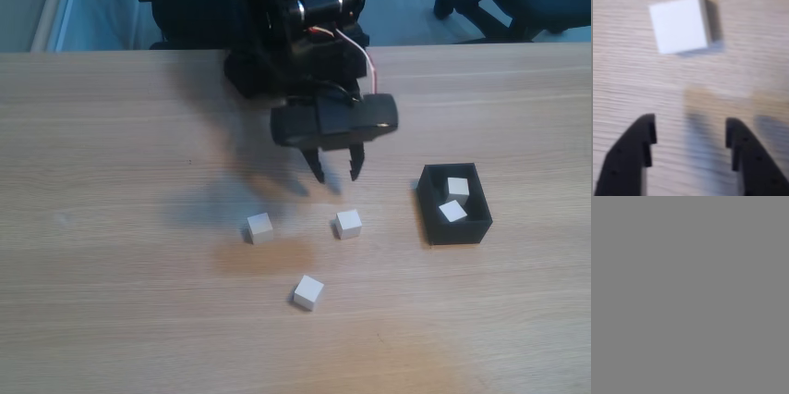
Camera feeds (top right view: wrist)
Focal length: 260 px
Question: How far off is point [671, 128] from whoever took this picture? Measure in millimeters. Just the number.
Answer: 169

Question: What depth does the camera see point [742, 76] at? Measure in millimeters. Just the number.
Answer: 159

Question: Estimate how far from the lens point [765, 70] is. Measure in millimeters. Just the number.
Answer: 156

Question: How far into the scene is point [645, 90], counting from the camera? Measure in millimeters. Just the number.
Answer: 169

